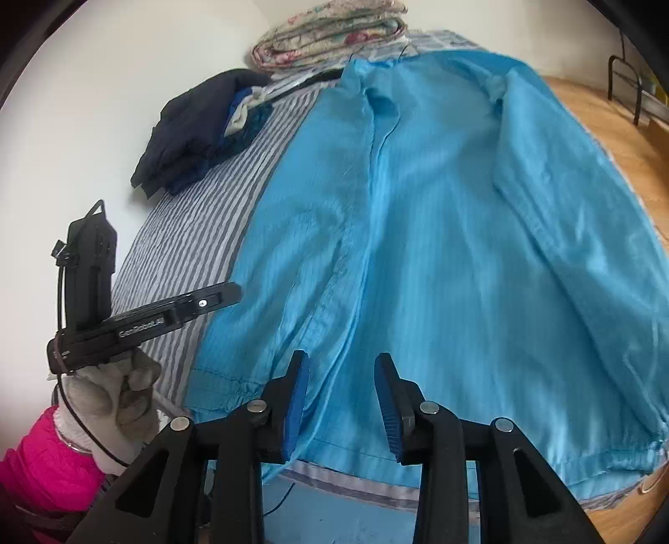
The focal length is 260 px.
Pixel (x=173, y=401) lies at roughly 9 inches from the camera.
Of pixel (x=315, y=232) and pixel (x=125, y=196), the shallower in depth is pixel (x=315, y=232).
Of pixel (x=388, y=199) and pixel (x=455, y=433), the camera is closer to pixel (x=455, y=433).
